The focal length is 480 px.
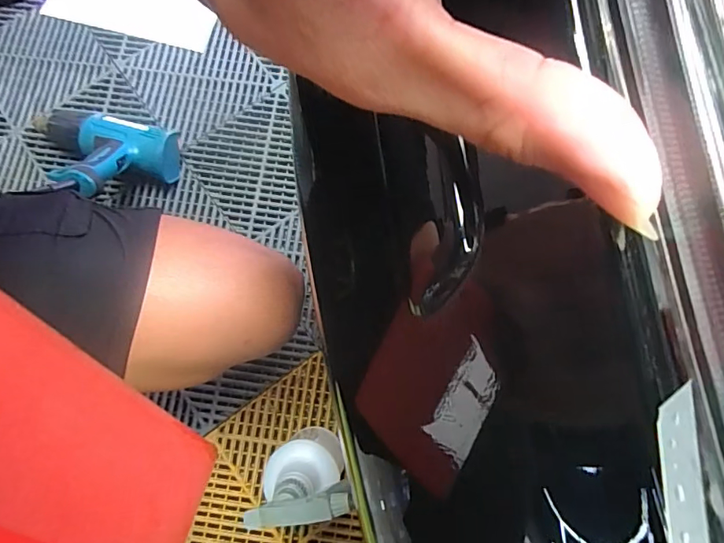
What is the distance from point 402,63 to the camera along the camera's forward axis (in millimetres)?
94

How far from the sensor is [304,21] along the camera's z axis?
3.80 inches

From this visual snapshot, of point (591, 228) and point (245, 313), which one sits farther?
point (245, 313)

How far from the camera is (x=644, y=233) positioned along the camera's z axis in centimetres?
8.9

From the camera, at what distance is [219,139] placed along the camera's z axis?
790 millimetres

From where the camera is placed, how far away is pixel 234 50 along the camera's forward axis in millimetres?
820

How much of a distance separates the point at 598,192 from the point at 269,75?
81.3 centimetres

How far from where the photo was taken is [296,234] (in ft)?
2.496

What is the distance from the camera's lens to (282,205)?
2.508 ft

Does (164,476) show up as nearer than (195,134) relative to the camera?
Yes

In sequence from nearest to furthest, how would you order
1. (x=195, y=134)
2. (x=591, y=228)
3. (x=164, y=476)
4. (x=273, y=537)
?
(x=164, y=476), (x=591, y=228), (x=273, y=537), (x=195, y=134)

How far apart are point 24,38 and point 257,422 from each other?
77.2cm

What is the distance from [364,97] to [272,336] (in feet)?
1.184

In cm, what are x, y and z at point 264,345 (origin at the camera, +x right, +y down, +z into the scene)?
(-9.0, 6.8, 44.1)

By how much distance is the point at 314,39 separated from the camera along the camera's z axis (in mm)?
99

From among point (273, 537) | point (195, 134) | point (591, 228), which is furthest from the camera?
point (195, 134)

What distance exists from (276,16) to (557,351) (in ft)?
0.621

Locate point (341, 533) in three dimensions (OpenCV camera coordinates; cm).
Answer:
(-2.8, 36.1, 66.3)

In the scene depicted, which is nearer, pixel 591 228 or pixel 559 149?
pixel 559 149

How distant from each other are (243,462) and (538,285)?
58.5 centimetres

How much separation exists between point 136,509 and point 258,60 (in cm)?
81.1

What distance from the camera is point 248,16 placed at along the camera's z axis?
0.109 metres

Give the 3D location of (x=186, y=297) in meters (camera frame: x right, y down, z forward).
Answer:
(-0.150, 0.022, 0.414)
